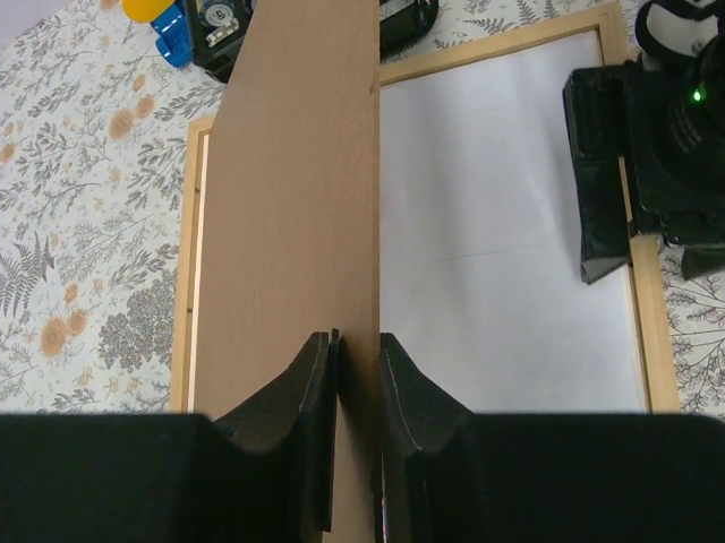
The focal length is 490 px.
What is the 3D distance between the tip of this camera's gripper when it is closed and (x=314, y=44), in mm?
135

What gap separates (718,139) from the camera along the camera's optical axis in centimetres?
18.7

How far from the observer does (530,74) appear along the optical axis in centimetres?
39.0

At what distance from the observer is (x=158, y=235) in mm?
526

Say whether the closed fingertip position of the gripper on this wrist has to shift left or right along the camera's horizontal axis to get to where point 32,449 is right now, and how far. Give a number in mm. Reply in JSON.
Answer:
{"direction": "left", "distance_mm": 20}

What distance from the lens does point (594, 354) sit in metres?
0.332

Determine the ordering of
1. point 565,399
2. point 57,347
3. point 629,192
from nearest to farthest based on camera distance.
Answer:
point 629,192, point 565,399, point 57,347

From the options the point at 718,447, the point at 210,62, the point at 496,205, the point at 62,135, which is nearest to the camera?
the point at 718,447

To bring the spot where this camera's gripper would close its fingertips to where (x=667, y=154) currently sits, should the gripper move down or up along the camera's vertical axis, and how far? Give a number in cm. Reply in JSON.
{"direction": "up", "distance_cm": 7.3}

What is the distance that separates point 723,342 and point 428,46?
0.326m

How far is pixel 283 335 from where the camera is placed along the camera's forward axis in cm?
20.0

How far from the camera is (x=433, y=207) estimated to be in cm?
40.2

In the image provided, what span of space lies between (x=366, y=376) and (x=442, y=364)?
259 millimetres

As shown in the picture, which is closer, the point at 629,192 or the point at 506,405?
the point at 629,192

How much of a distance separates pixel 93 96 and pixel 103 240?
7.98 inches

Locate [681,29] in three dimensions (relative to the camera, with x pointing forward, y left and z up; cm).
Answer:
(23.6, -15.6, 11.8)

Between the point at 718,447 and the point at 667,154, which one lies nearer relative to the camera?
the point at 718,447

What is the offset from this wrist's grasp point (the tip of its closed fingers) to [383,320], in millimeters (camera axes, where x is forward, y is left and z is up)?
(251, -19, -20)

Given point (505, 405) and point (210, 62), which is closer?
point (505, 405)

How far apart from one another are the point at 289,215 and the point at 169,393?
329 millimetres

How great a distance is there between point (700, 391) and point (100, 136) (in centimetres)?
66.1

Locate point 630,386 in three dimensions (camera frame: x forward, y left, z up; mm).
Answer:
(319, -178, -76)

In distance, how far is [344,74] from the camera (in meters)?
0.171

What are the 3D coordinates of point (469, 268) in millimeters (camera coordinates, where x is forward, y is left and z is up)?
(380, -84, 2)

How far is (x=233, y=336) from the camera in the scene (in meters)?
0.300

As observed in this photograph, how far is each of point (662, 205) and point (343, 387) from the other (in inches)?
6.93

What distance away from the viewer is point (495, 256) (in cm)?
37.4
